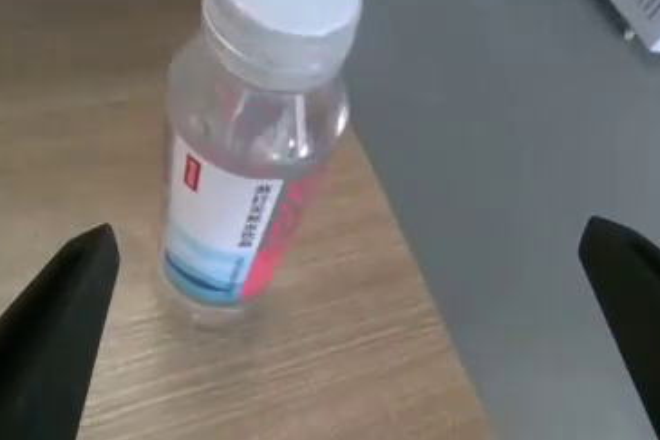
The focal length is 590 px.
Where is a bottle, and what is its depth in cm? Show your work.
Location: (259, 111)
Edges: (170, 124), (334, 143)
Size in the image = sqrt((334 - 170)^2 + (143 - 124)^2) = 165 px
Real size ≈ 5.0 cm
Depth = focal length * real size / size in the image = 590 * 5.0 / 165 = 17.9 cm
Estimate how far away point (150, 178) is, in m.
0.33
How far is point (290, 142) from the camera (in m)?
0.17
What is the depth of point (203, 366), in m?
0.29
